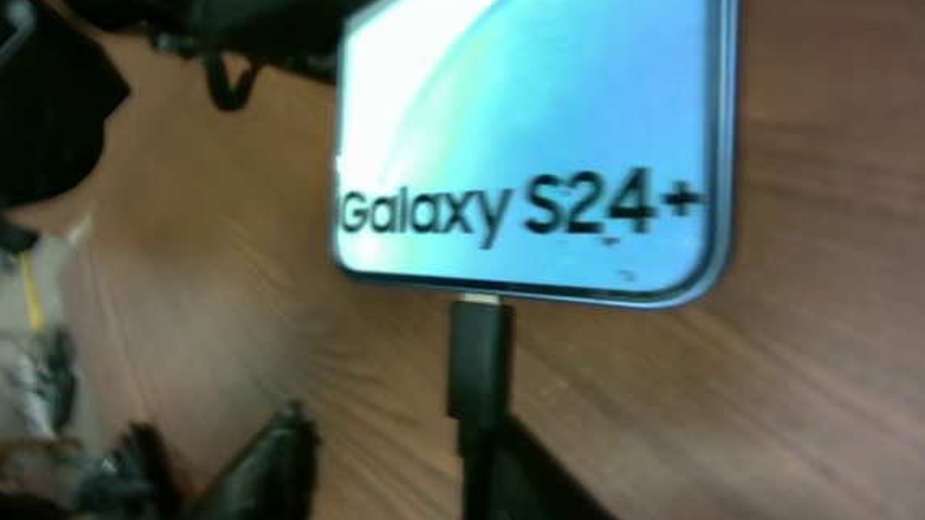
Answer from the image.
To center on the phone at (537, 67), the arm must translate right.
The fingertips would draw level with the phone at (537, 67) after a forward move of 1.3 cm.
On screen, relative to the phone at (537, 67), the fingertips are lower.
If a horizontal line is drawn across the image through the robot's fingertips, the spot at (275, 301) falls above it.
